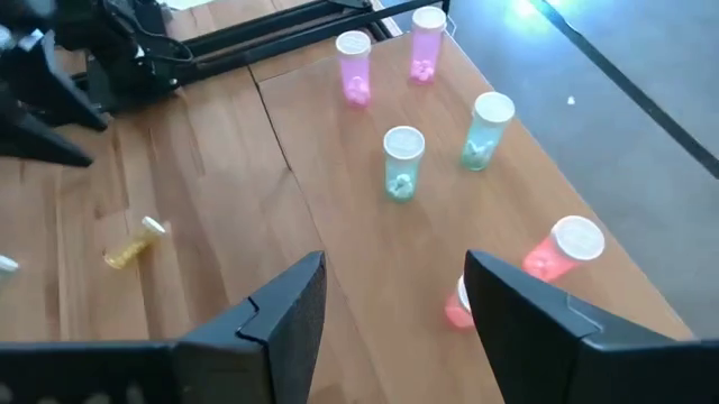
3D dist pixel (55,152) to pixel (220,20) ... 45.5 cm.
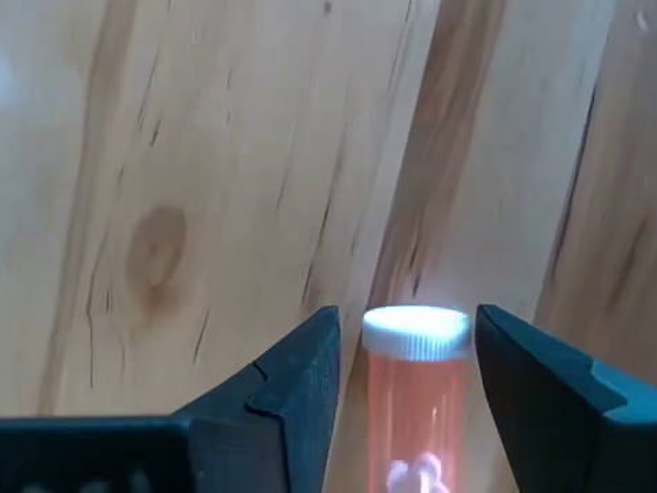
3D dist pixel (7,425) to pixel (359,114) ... 10.3 cm.
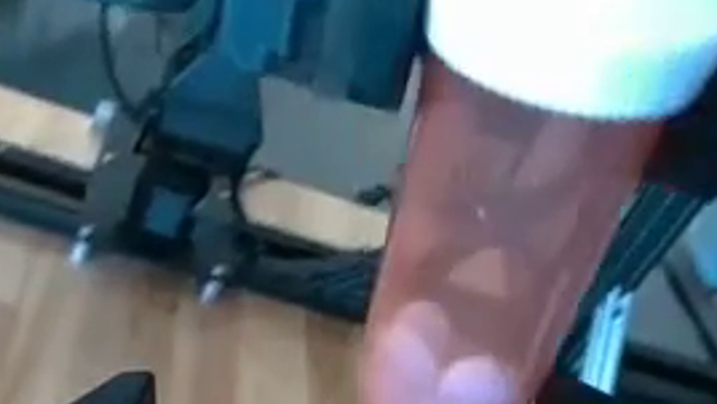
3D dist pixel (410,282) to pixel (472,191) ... 1.5 cm.
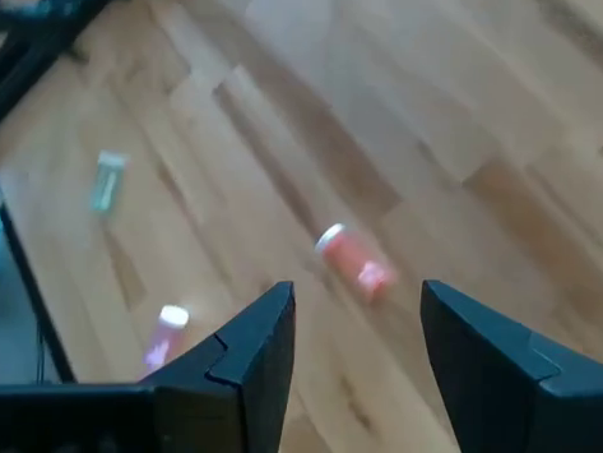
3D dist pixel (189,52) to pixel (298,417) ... 39.7 cm.
